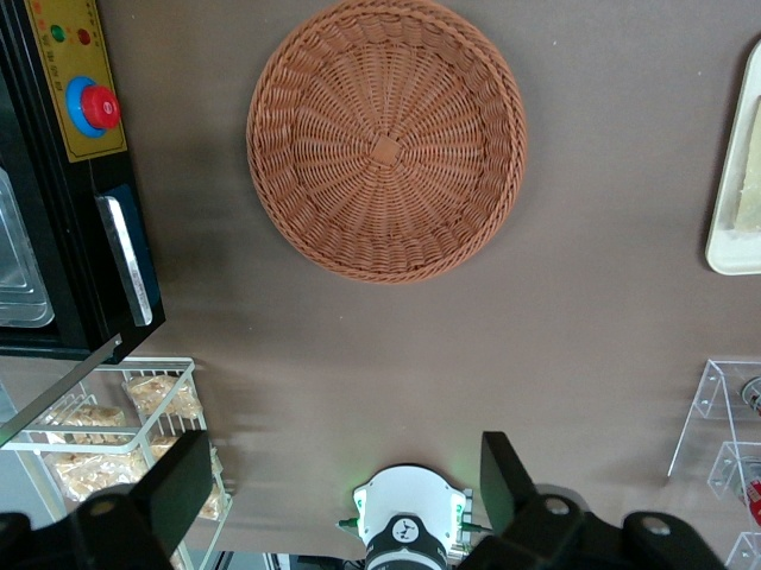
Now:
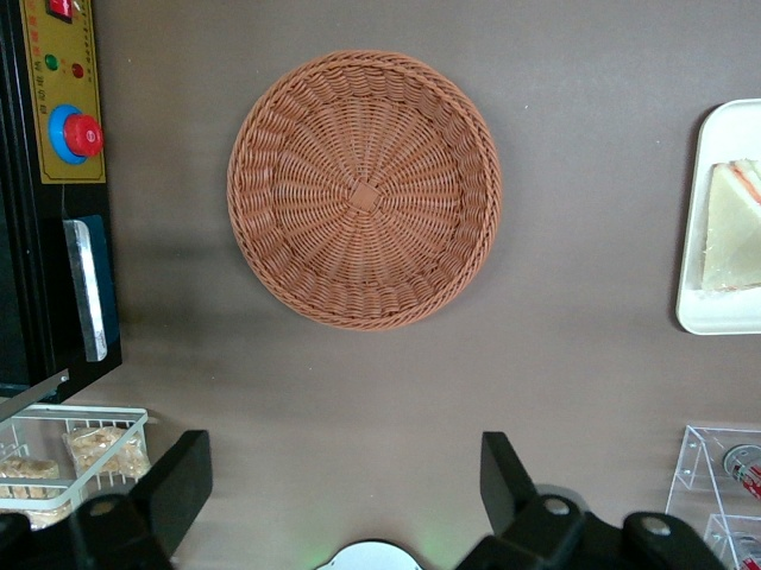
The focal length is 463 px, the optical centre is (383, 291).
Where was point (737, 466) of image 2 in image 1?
[755, 396]
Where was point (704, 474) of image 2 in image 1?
[721, 404]
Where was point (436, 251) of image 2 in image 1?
[460, 201]
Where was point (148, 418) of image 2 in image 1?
[194, 366]
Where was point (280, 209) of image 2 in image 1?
[301, 167]
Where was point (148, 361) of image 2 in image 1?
[188, 316]
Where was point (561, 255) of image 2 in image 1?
[588, 200]
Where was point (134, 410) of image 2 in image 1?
[182, 359]
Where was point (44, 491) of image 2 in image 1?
[116, 437]
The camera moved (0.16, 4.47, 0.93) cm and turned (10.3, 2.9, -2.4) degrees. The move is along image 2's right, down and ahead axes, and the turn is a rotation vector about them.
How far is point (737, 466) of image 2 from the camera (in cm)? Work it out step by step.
Same point in image 1: (755, 396)
Lens distortion: small
With the camera's turn undone = (755, 396) rotated by (-10.3, -2.9, 2.4) degrees = (733, 498)
Parallax in y = 498 - 466 = 32 px
Pixels from centre = 498 - 291 = 207 px
Depth = (focal length × move down - pixels from centre × move ahead) / parallax = (463 × 4.47 - 207 × 0.93) / 32 = (2069.61 - 192.51) / 32 = 1877.1 / 32 = 58.7 cm
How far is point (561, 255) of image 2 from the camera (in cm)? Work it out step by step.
Same point in image 1: (588, 200)
Lens distortion: small
With the camera's turn undone = (588, 200) rotated by (-10.3, -2.9, 2.4) degrees = (559, 293)
Parallax in y = 293 - 255 = 38 px
Pixels from centre = 293 - 291 = 2 px
Depth = (focal length × move down - pixels from centre × move ahead) / parallax = (463 × 4.47 - 2 × 0.93) / 38 = (2069.61 - 1.86) / 38 = 2067.75 / 38 = 54.4 cm
